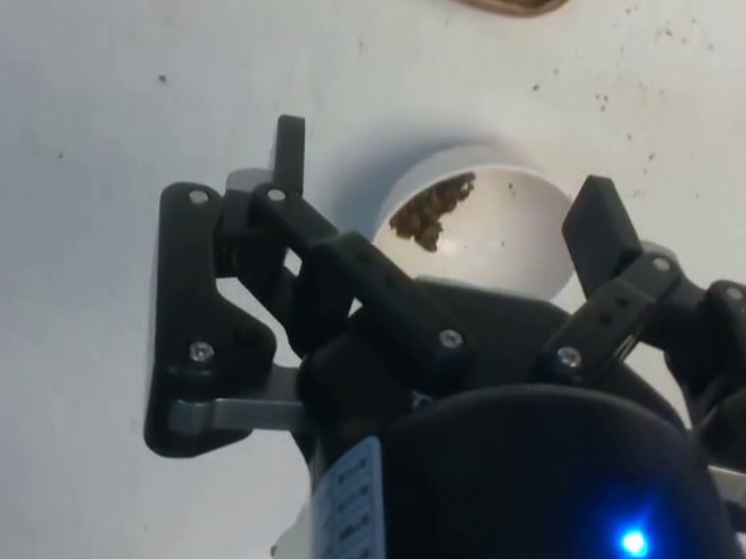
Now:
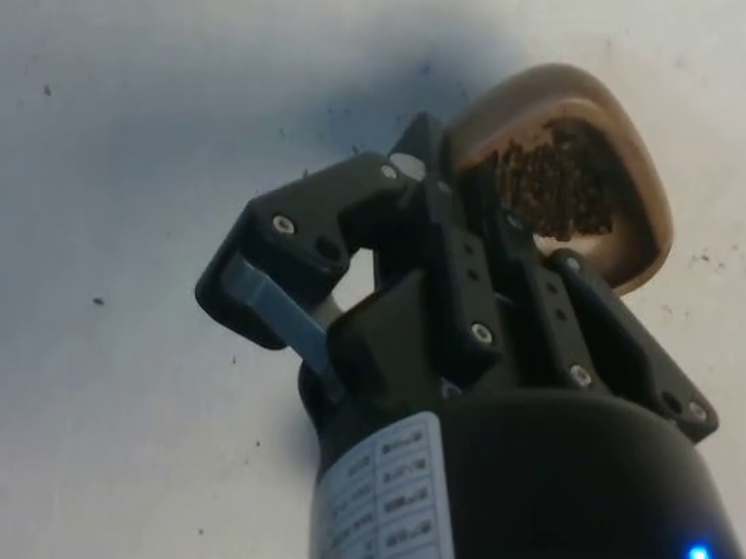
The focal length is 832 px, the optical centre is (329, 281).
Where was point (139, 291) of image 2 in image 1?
[194, 70]
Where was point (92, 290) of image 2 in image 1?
[157, 69]
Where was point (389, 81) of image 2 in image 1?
out of view
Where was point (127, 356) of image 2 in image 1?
[187, 136]
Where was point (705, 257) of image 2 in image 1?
[669, 33]
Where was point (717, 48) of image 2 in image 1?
out of view
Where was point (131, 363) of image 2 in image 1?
[190, 143]
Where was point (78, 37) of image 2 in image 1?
out of view
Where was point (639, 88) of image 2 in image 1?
out of view
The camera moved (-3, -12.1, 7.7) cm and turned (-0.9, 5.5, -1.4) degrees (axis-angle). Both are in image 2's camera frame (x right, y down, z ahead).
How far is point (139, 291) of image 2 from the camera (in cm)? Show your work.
Same point in image 1: (194, 70)
Lens distortion: small
Corrected for the turn = (194, 70) rotated by (0.9, -5.5, 1.4) degrees = (115, 47)
Parallax in y = 47 - 291 = -244 px
Pixels from centre = 47 - 281 = -234 px
Depth = (focal length · move down - pixels from centre · move ahead) / parallax = (832 · (-12.1) - (-234) · 7.7) / (-244) = (-10067.2 - (-1801.8)) / (-244) = -8265.4 / (-244) = 33.9 cm
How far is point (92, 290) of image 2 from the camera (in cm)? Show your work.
Same point in image 1: (157, 69)
Lens distortion: small
Corrected for the turn = (157, 69) rotated by (0.9, -5.5, 1.4) degrees = (76, 44)
Parallax in y = 44 - 290 = -246 px
Pixels from centre = 44 - 281 = -237 px
Depth = (focal length · move down - pixels from centre · move ahead) / parallax = (832 · (-12.1) - (-237) · 7.7) / (-246) = (-10067.2 - (-1824.9)) / (-246) = -8242.3 / (-246) = 33.5 cm
